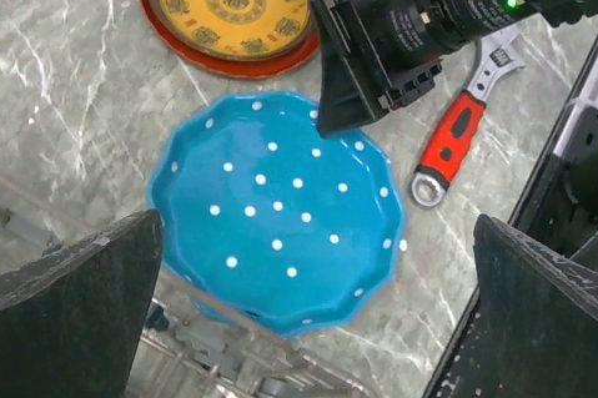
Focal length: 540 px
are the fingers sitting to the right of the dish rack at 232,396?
yep

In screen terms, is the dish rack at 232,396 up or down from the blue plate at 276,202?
down

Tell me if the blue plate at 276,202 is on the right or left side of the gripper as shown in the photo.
left

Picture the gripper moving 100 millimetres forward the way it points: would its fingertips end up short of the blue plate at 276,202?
yep

